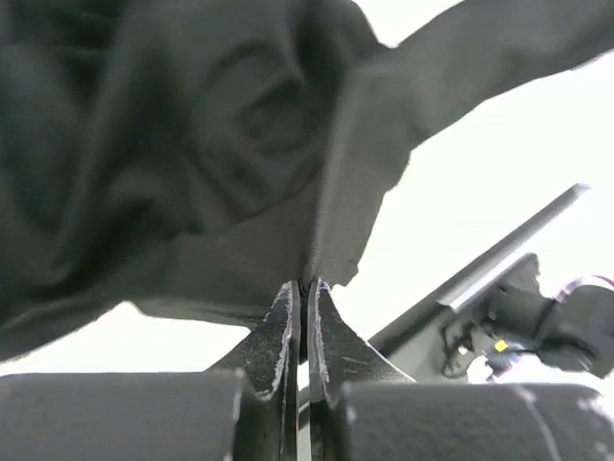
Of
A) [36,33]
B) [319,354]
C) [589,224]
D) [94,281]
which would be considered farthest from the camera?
[589,224]

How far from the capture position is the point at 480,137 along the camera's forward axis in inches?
18.99

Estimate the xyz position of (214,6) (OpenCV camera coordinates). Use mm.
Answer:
(-54, -130, 261)

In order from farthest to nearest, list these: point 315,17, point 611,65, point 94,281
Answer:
point 611,65, point 315,17, point 94,281

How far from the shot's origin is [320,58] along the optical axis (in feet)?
1.022

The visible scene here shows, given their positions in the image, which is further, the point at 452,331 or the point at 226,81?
the point at 452,331

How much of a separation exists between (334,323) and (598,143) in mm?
719

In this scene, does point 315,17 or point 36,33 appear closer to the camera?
point 36,33

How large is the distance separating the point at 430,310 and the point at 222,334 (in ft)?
0.803

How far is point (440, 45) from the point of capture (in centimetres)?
20.6

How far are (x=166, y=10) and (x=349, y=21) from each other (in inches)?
5.14

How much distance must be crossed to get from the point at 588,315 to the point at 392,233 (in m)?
0.215

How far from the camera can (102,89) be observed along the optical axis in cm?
24.1

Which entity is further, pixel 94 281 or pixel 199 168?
pixel 199 168

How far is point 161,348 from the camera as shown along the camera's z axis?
29.9 cm

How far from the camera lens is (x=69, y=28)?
9.30 inches

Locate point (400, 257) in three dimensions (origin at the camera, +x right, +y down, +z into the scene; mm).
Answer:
(90, 27, 430)

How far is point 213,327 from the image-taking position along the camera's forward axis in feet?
1.040

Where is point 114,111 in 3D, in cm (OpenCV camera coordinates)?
(-10.5, -6.5, 24.4)

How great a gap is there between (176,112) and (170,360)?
164 millimetres

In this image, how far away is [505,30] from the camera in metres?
0.208

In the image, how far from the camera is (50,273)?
0.244 metres

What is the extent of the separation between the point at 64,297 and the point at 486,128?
43.3cm
